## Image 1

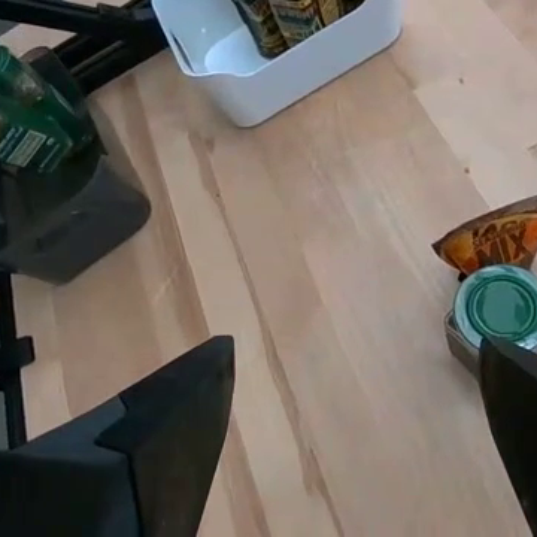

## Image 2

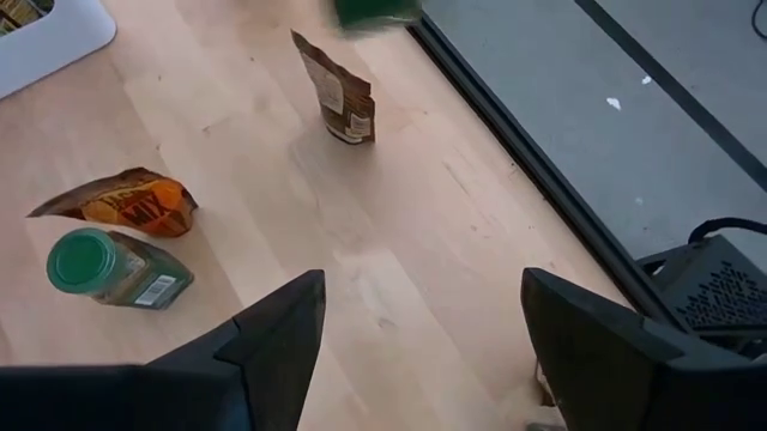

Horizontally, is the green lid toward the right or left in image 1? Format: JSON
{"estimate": "right"}
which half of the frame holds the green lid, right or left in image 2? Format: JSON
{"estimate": "left"}
